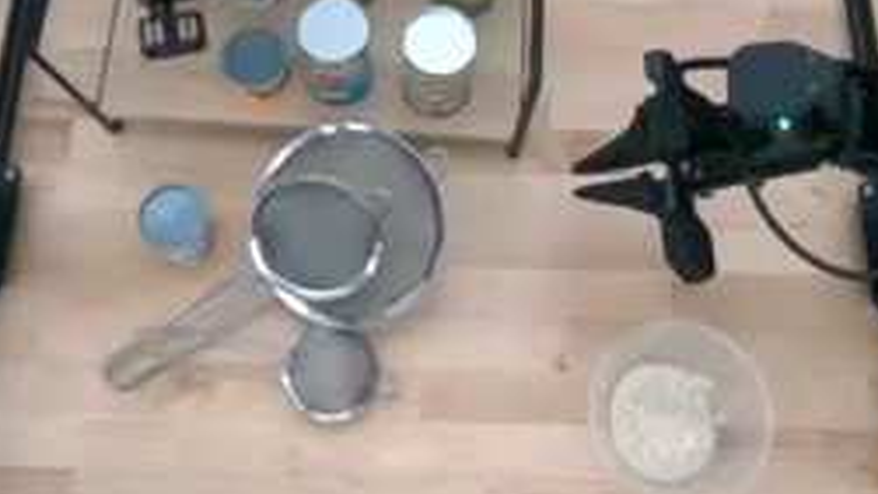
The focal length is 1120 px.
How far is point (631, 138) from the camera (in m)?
0.891
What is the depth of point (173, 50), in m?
0.950
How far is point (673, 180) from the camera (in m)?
0.859
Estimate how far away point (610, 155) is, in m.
0.907
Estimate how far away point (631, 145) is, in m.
0.897
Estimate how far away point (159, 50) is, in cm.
94.8
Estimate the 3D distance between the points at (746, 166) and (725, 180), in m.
0.021
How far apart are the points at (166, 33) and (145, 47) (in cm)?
2.1
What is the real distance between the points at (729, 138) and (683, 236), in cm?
8.4
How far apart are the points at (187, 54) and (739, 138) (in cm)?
46.2
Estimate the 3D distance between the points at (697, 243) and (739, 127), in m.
0.094
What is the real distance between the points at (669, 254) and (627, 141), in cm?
11.0
